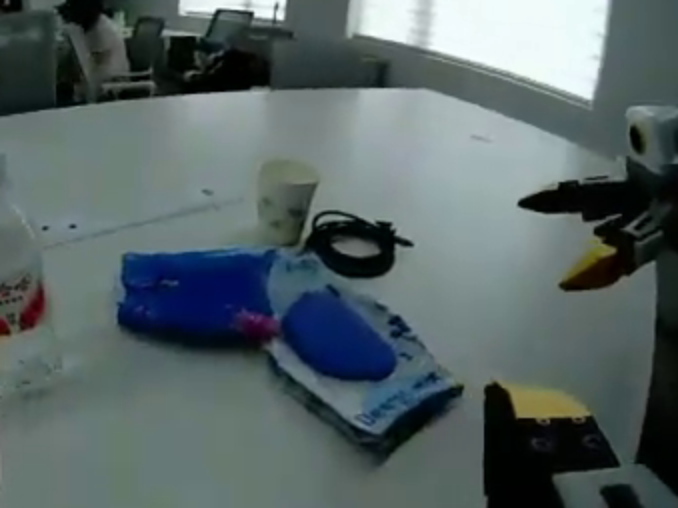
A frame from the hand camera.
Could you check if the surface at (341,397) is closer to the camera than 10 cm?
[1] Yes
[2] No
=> 2
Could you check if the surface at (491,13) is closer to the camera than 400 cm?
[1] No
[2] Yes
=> 2
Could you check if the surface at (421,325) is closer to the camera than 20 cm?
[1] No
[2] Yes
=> 1
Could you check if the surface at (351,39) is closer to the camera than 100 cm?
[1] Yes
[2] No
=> 2
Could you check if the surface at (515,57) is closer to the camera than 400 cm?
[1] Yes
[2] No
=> 1
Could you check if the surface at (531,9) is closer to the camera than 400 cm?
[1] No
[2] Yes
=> 2
